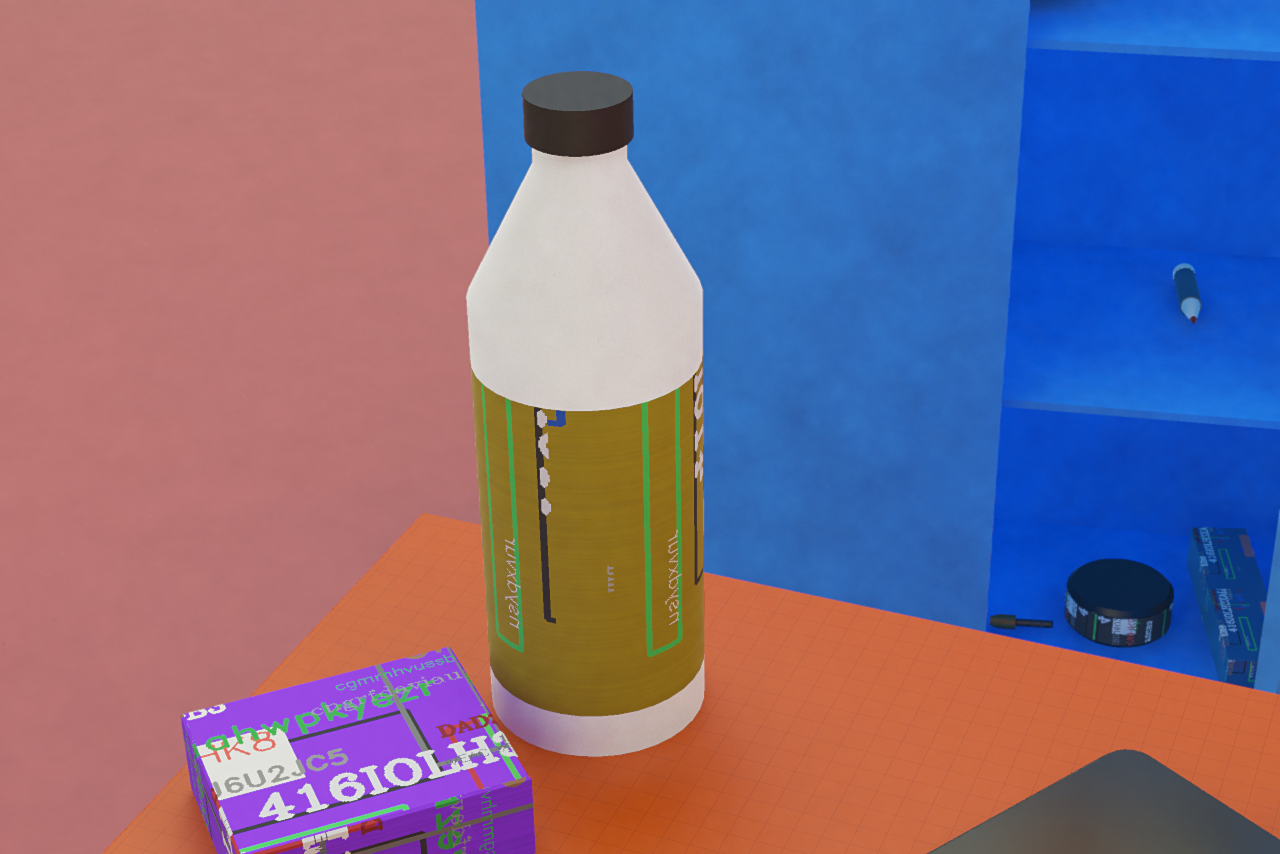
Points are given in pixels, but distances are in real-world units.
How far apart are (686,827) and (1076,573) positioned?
1.213 meters

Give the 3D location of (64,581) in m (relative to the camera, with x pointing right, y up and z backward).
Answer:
(-0.491, -0.132, -1.899)

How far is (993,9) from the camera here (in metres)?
1.430

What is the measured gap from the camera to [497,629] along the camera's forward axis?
0.669 meters

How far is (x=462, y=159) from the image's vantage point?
2689 mm

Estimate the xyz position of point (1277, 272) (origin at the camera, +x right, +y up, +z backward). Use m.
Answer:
(0.502, 0.122, -1.752)

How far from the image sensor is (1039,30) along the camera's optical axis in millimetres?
1464

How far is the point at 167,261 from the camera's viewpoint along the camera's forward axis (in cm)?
245.3

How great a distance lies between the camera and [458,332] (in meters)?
2.290

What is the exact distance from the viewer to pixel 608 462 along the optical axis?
24.46 inches

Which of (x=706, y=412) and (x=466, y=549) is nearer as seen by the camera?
(x=466, y=549)

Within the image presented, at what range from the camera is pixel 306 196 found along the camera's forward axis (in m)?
2.601

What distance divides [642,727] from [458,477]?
4.520 feet

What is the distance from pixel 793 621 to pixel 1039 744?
0.097 m

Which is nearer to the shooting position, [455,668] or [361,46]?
[455,668]

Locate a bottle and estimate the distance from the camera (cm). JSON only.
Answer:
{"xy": [589, 439], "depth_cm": 61.7}

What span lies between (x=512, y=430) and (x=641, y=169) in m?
0.930
